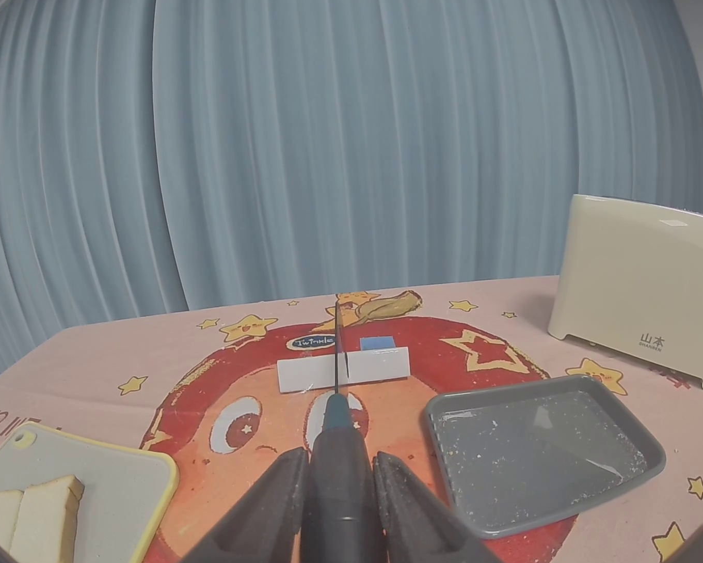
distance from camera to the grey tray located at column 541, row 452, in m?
0.130 m
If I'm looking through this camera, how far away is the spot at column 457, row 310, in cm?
35.7 cm
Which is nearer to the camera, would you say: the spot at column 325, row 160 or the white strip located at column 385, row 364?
the white strip located at column 385, row 364
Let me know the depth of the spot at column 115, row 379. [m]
0.243 m
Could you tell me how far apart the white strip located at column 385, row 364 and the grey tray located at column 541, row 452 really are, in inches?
5.4 in
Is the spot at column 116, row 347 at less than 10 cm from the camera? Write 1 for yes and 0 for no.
0
